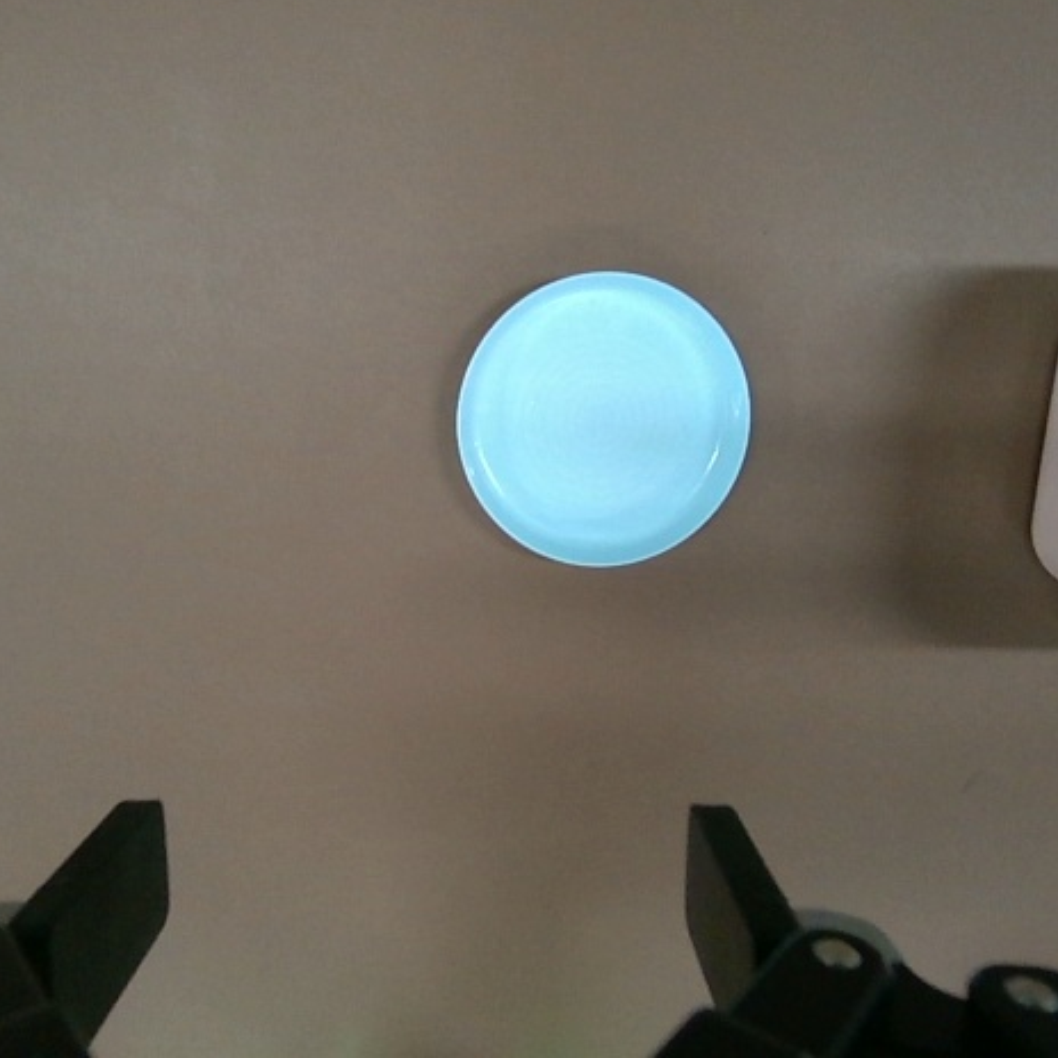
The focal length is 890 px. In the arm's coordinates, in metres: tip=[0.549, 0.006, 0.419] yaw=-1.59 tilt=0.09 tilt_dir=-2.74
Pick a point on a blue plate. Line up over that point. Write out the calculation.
Blue plate: at (603, 397)
Spot straight below the gripper: (441, 505)
Error right in the image ≈ 0.106 m
Error up in the image ≈ 0.068 m
Image right, in the arm's axes = (cos(yaw), sin(yaw)) = (cos(-1.59), sin(-1.59)) = (-0.019, -1.000)
Image up, in the arm's axes = (-sin(yaw), cos(yaw)) = (1.000, -0.019)
Move = error right × image right + error up × image up = 0.106 × (-0.019, -1.000) + 0.068 × (1.000, -0.019) = (0.066, -0.107) m
Target = tip + move = (0.549, 0.006) + (0.066, -0.107) = (0.615, -0.101) m
Length of the move = √(0.066² + (-0.107)²) = 0.126 m
Lined up before moving (within 0.02 m)? 0.126 ≥ 0.02, so no
